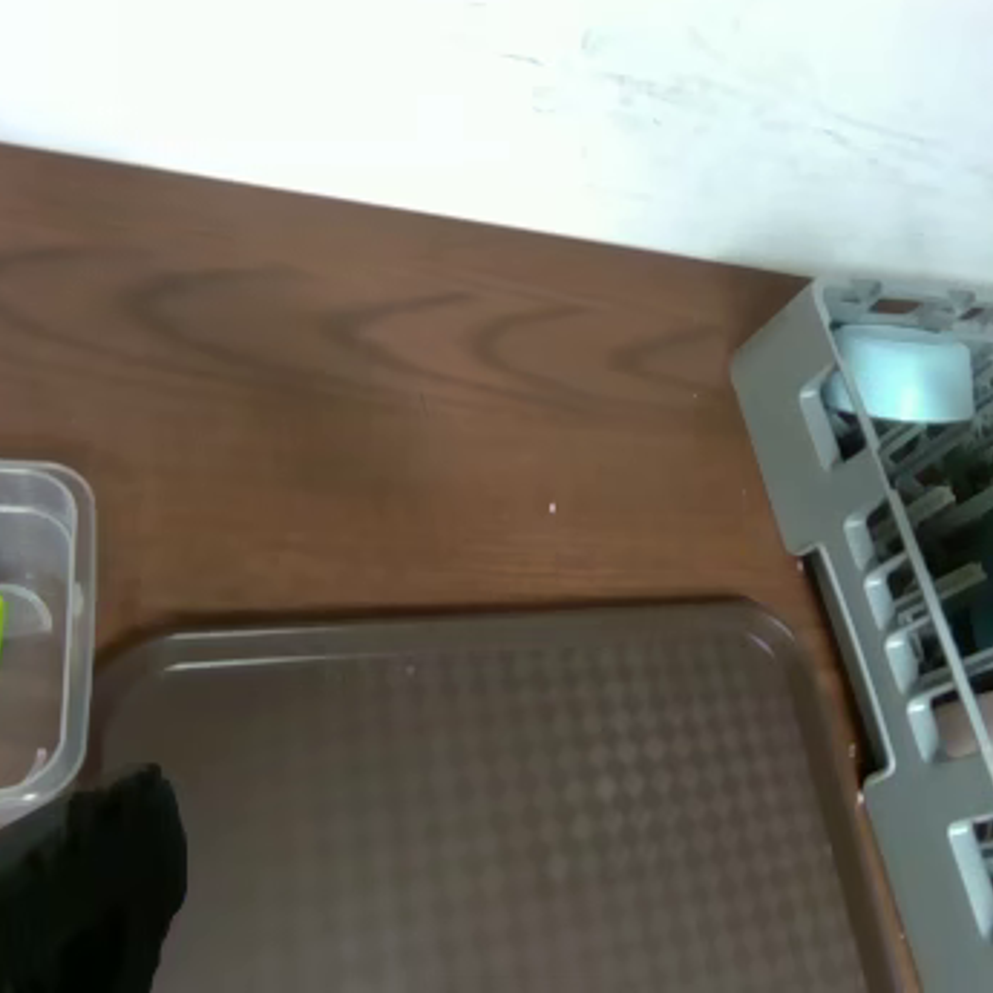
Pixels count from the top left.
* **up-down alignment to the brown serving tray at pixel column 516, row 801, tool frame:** 11.6 inches down
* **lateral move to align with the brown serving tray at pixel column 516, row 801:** 1.9 inches left
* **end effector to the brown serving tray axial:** 11.5 inches
